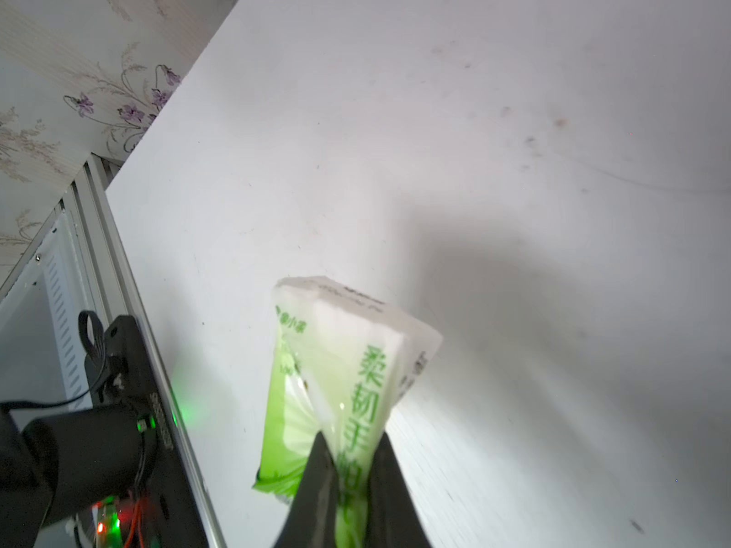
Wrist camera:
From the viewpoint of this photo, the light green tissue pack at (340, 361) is 8.2 centimeters away.
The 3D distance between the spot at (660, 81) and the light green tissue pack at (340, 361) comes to 18.3 centimeters.
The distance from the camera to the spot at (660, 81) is 14.7 centimeters.
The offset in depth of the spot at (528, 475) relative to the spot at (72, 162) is -18.7 centimeters.
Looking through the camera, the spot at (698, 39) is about 14.4 centimeters away.
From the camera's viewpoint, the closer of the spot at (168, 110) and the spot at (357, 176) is the spot at (357, 176).
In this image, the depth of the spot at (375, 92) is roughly 20.1 centimeters.
